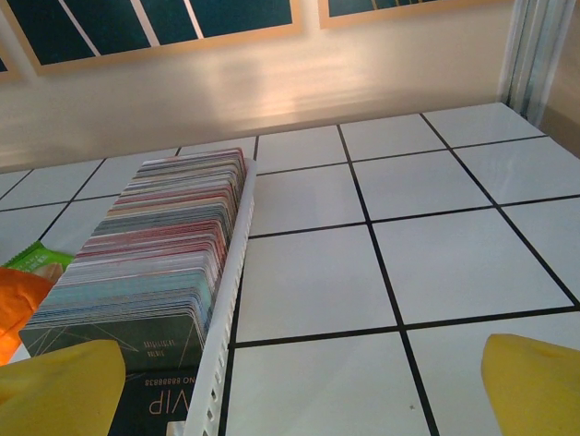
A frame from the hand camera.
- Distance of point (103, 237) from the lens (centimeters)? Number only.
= 22.2
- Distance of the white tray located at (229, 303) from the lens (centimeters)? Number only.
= 19.2
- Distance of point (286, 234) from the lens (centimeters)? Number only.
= 29.1
